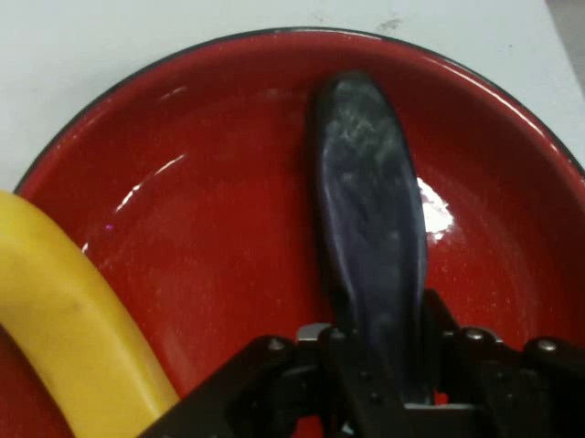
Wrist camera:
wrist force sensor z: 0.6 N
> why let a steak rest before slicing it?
Resting helps it keep more of its juices when you cut it.
> Between point (197, 152) and the yellow banana located at (68, 318), which is further from where the shot was taken?
Point (197, 152)
> How far do you reckon point (564, 289) is from the yellow banana located at (68, 318)? I need it in mm. No need to be exact.
Approximately 196 mm
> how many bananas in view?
There is one banana.
> What distance separates point (197, 152) from point (74, 373)? I need it in mm. No need to be exact.
Approximately 109 mm
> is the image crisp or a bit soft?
It's a bit soft, with not much fine detail.
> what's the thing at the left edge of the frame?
a yellow banana
> From this vantage point, how far off is point (428, 90)? I need it in mm. No need to be exact.
Approximately 235 mm
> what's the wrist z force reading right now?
The wrist z force reads 0.6 N.
